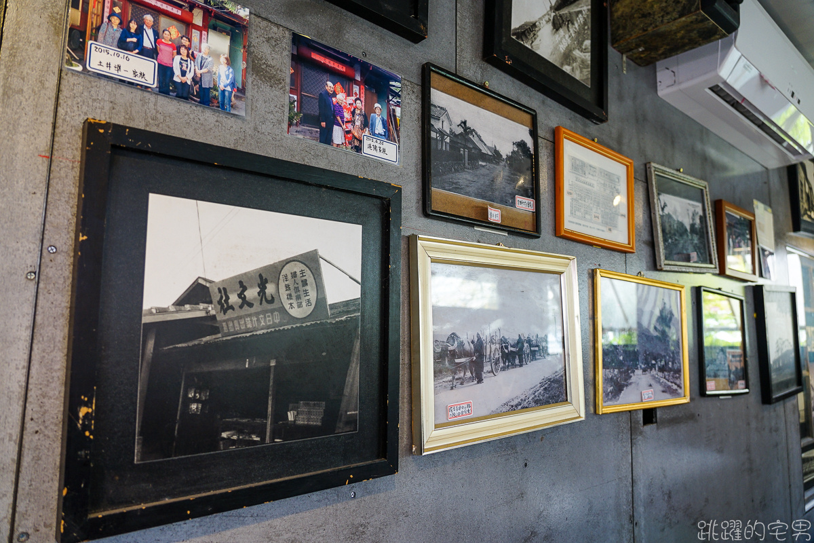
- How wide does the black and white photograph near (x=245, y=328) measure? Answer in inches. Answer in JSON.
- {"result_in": 13.4}
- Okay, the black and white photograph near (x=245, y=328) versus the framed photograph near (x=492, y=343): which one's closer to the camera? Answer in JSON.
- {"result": "black and white photograph"}
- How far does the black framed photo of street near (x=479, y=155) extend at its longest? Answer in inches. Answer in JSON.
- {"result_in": 14.9}
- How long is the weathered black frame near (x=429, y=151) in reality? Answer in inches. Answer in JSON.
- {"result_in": 14.0}
